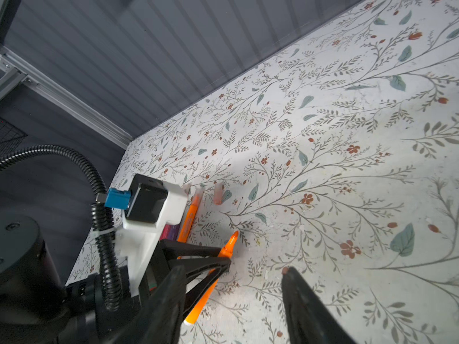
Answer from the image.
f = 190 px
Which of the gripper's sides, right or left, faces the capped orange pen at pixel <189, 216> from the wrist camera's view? left
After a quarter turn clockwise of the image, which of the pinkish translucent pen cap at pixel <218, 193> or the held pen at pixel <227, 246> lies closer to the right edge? the pinkish translucent pen cap
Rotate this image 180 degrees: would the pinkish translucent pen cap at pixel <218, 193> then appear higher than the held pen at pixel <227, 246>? no
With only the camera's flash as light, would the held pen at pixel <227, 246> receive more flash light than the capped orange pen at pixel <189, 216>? yes
